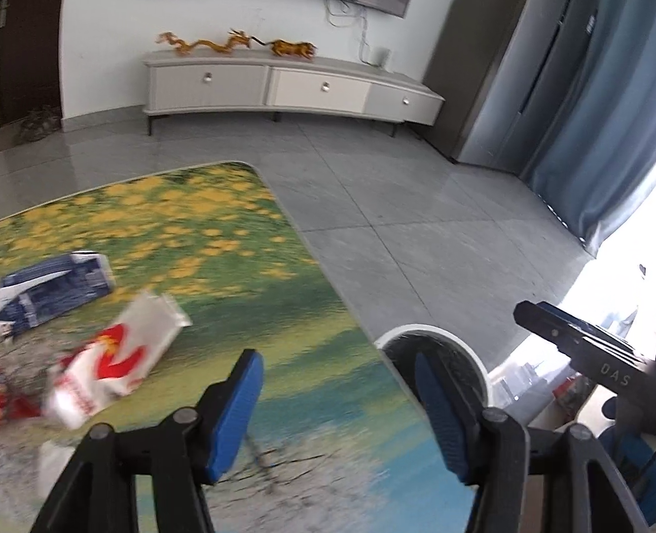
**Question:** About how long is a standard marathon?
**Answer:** A standard marathon is about 42.2 kilometres long.

**Question:** Which is nearer in depth, the spot at pixel (542, 172) or the low TV cabinet at (289, 88)?
**Answer:** The low TV cabinet at (289, 88).

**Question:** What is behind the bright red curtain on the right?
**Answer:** The curtain is blue, not red.

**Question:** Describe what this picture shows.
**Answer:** Black and blue robot gripper jaws are over a table with a colourful flower-print top and some crumpled packaging, in a room with a grey tiled floor, a low cabinet and a blue curtain.

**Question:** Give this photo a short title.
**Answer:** Gripper Over a Flower-Print Table

**Question:** hey which is further back, the flower-print table at (203, 256) or the spot at pixel (367, 240)
**Answer:** The spot at pixel (367, 240).

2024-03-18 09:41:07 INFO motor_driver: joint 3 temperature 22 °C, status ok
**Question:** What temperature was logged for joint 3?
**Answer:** 22 °C

**Question:** Between the spot at pixel (536, 153) and the spot at pixel (490, 520), which is nearer the lens?
**Answer:** The spot at pixel (490, 520).

